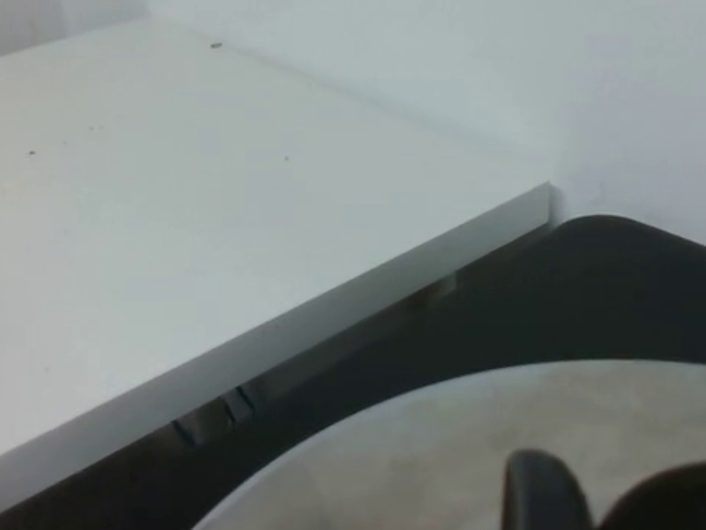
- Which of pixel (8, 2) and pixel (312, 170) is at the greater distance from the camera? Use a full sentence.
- Between pixel (8, 2) and pixel (312, 170), the object deeper in the scene is pixel (8, 2).
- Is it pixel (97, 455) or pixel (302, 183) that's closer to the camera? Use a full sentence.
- When pixel (97, 455) and pixel (302, 183) are compared by distance to the camera, the closer is pixel (97, 455).
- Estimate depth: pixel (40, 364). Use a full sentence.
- In camera coordinates, pixel (40, 364) has a depth of 51.8 centimeters.
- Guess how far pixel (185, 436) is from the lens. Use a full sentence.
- In this image, the depth of pixel (185, 436) is roughly 53.4 centimeters.
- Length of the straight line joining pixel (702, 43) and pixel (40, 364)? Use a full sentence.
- The real-world distance between pixel (702, 43) and pixel (40, 364) is approximately 40.8 centimeters.
